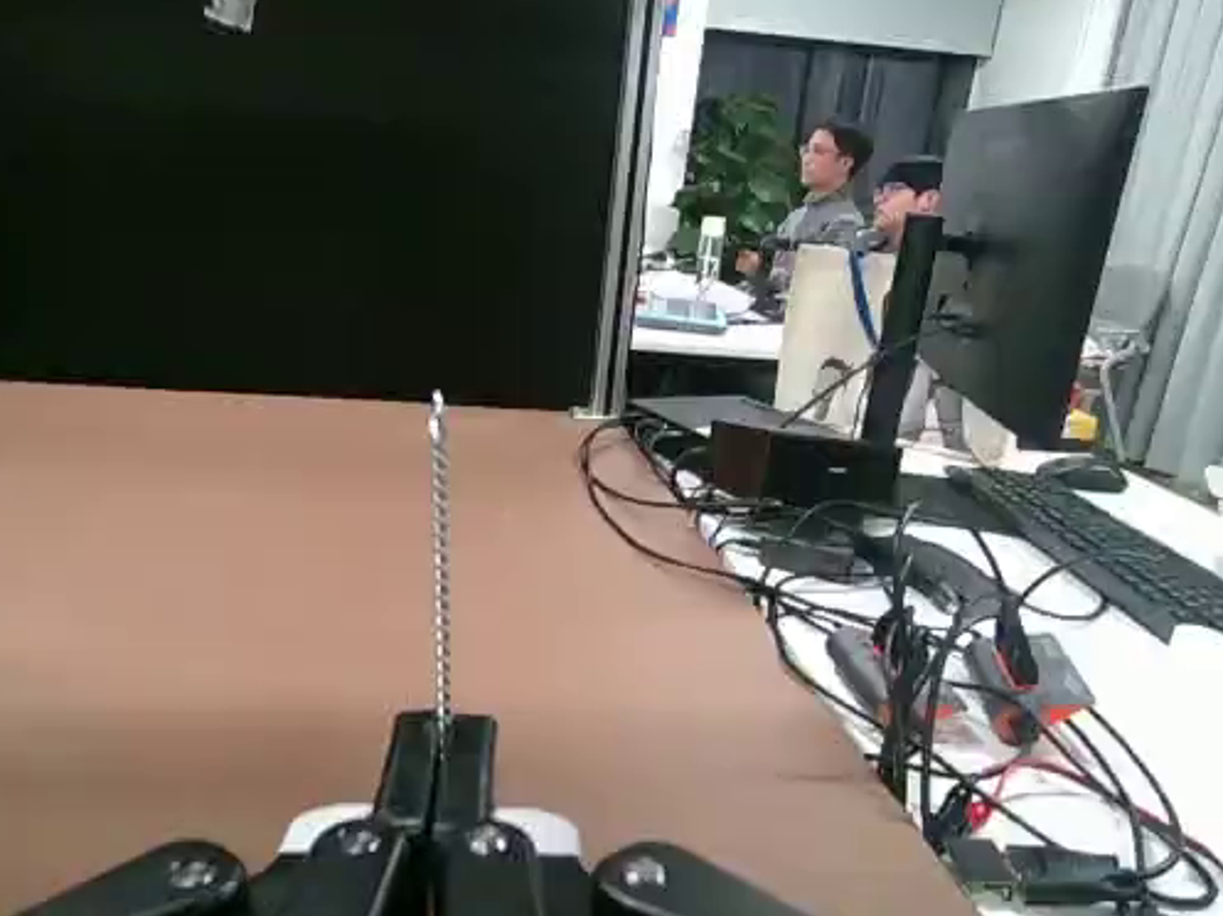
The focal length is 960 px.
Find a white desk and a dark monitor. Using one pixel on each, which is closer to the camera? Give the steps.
White desk: at (1165, 700), depth ≈ 70.4 cm
Dark monitor: at (1042, 245), depth ≈ 90.5 cm
Depths: 70.4 < 90.5
Closer to the camera: white desk
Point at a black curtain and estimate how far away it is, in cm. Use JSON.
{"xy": [207, 208], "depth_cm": 123.7}
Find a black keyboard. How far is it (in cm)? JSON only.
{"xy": [1128, 547], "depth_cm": 96.3}
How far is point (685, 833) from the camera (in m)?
0.513
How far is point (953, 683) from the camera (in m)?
0.669
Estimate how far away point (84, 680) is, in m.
0.606
